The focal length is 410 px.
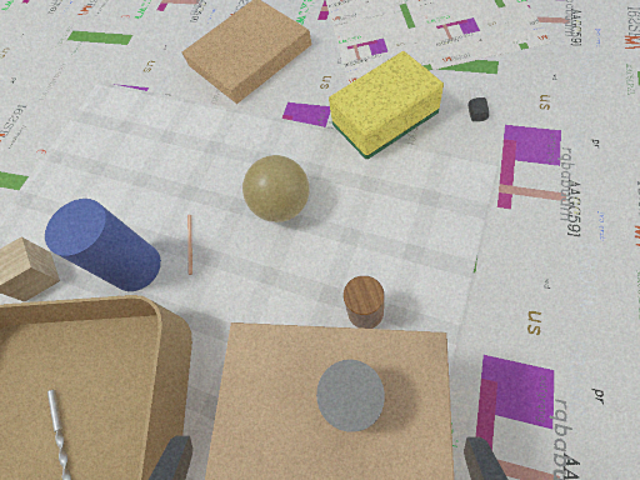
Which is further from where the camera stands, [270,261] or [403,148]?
[403,148]

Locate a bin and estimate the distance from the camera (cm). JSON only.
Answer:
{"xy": [90, 386], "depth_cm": 32.4}

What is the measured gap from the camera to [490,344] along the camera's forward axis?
0.994 ft

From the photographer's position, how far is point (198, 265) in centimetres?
36.0

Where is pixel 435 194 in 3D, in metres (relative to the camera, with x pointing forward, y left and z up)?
(0.359, -0.101, 0.040)

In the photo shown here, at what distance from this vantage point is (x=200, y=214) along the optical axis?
0.382 metres

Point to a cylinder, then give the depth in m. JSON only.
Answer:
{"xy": [350, 395], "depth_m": 0.183}

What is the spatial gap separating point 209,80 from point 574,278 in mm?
401

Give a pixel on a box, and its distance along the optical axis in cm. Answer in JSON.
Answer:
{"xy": [290, 423], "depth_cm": 20.4}

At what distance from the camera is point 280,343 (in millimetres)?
221

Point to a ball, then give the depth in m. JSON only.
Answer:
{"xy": [275, 188], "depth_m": 0.321}

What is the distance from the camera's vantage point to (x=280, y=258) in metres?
0.353

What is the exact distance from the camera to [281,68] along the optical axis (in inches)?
17.69

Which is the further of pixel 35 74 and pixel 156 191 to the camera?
pixel 35 74

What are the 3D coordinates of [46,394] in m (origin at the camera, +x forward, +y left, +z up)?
(0.326, 0.217, -0.123)

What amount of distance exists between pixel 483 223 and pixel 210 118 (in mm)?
290

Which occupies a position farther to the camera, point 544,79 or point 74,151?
point 74,151

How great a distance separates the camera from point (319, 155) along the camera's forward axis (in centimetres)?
39.3

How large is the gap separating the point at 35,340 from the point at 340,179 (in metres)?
0.298

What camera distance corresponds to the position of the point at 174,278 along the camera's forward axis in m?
0.358

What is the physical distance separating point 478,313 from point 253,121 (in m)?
0.282
